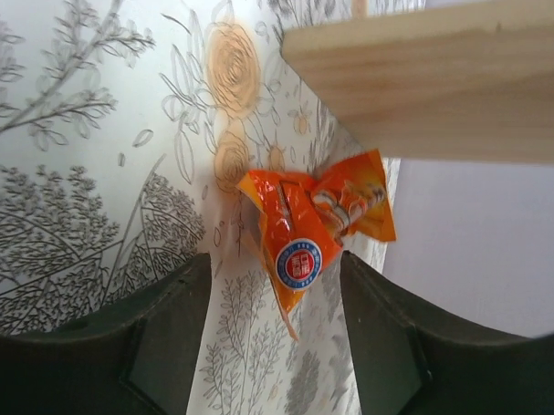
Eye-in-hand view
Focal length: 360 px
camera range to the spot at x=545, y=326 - 39.7cm
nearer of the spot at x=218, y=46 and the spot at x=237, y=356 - the spot at x=218, y=46
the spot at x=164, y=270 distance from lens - 13.4cm
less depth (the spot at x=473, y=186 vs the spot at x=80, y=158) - the spot at x=80, y=158
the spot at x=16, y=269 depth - 9.0cm
